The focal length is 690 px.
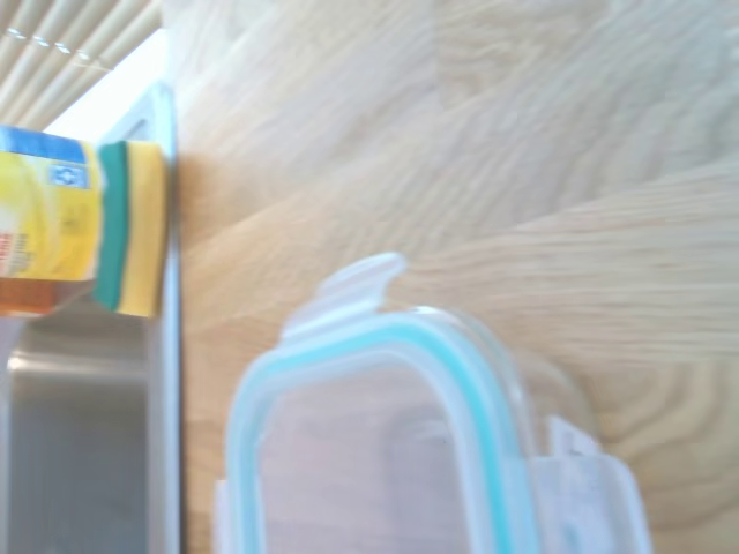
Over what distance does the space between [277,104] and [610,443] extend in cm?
23.4

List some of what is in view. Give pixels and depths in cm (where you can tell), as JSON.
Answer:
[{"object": "lid", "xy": [380, 450]}, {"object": "yellow wipes canister", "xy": [42, 218], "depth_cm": 46.7}]

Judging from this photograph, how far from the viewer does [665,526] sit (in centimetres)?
18.5

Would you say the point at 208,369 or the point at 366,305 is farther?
the point at 208,369

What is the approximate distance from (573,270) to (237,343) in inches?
8.23

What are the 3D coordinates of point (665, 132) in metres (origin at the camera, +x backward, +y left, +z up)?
(-0.192, -0.079, 0.041)

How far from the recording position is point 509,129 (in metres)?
0.234

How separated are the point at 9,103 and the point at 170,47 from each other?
1.331 feet

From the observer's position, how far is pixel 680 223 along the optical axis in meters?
0.187

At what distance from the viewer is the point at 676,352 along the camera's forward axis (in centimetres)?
18.6

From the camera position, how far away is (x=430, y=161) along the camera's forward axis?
0.263 metres

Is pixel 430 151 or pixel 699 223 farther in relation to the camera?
pixel 430 151

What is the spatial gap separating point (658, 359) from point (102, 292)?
13.67 inches

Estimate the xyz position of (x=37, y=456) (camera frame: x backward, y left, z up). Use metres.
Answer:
(-0.705, 0.345, -0.176)

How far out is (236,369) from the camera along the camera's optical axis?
0.367 meters

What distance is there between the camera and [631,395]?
7.68 inches

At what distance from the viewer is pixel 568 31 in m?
0.219

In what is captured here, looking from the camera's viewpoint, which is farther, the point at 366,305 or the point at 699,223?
the point at 366,305
